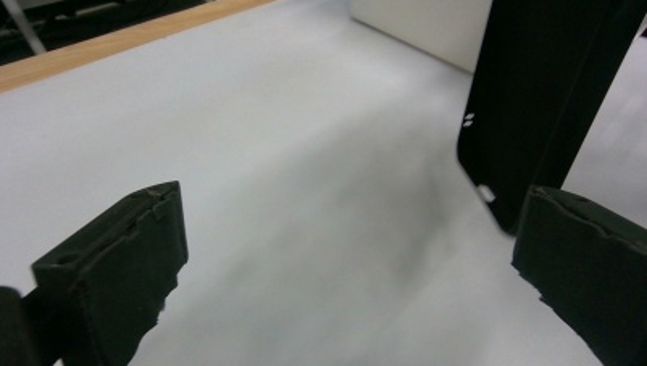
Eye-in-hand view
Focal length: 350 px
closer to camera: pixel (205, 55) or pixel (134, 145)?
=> pixel (134, 145)
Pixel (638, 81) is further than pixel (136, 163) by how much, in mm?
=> 96 millimeters
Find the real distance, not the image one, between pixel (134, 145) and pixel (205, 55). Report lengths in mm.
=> 141 millimeters
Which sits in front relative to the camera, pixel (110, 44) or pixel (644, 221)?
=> pixel (644, 221)
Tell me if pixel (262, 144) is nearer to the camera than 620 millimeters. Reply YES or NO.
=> YES
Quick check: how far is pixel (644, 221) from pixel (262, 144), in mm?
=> 267 millimeters
